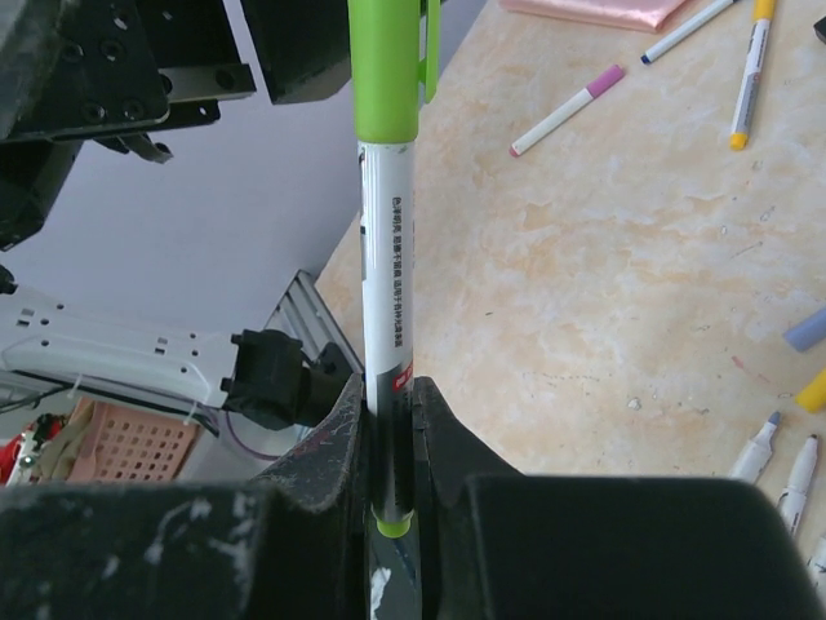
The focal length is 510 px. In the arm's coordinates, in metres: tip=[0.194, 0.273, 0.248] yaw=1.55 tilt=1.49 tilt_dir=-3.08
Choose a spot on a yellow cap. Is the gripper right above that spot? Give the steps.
Yellow cap: at (809, 399)
Where the gripper would land: (703, 508)
Gap right in the picture: about 0.070 m
Gap up in the picture: about 0.040 m
Picture right, in the arm's axes = (cos(yaw), sin(yaw)) = (cos(1.55), sin(1.55)) = (0.021, 1.000)
Picture up, in the arm's axes = (-sin(yaw), cos(yaw)) = (-1.000, 0.021)
Move = gap right * picture right + gap up * picture up = 0.070 * (0.021, 1.000) + 0.040 * (-1.000, 0.021) = (-0.039, 0.071) m
New position = tip + move = (0.194, 0.273) + (-0.039, 0.071) = (0.155, 0.344) m
Length of the move = sqrt((-0.039)^2 + 0.071^2) = 0.081 m
Lined up (within 0.02 m)? 0.081 >= 0.02, so no
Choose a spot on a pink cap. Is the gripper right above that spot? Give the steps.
Pink cap: at (614, 74)
Where the gripper would land: (703, 508)
Gap right in the picture: about 0.042 m, ignoring height (the point only appears left of the landing spot because of the viewpoint)
Gap up in the picture: about 0.359 m
Picture right, in the arm's axes = (cos(yaw), sin(yaw)) = (cos(1.55), sin(1.55)) = (0.021, 1.000)
Picture up, in the arm's axes = (-sin(yaw), cos(yaw)) = (-1.000, 0.021)
Move = gap right * picture right + gap up * picture up = 0.042 * (0.021, 1.000) + 0.359 * (-1.000, 0.021) = (-0.358, 0.050) m
New position = tip + move = (0.194, 0.273) + (-0.358, 0.050) = (-0.164, 0.323) m
Length of the move = sqrt((-0.358)^2 + 0.050^2) = 0.361 m
Lined up (within 0.02 m)? 0.361 >= 0.02, so no
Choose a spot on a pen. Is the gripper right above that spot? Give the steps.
Pen: at (389, 70)
Where the gripper would land: (703, 508)
Gap right in the picture: about 0.066 m, ignoring height (the point only appears left of the landing spot because of the viewpoint)
Gap up in the picture: about 0.009 m
Picture right, in the arm's axes = (cos(yaw), sin(yaw)) = (cos(1.55), sin(1.55)) = (0.021, 1.000)
Picture up, in the arm's axes = (-sin(yaw), cos(yaw)) = (-1.000, 0.021)
Move = gap right * picture right + gap up * picture up = 0.066 * (0.021, 1.000) + 0.009 * (-1.000, 0.021) = (-0.008, 0.066) m
New position = tip + move = (0.194, 0.273) + (-0.008, 0.066) = (0.186, 0.339) m
Length of the move = sqrt((-0.008)^2 + 0.066^2) = 0.066 m
Lined up (within 0.02 m)? 0.066 >= 0.02, so no
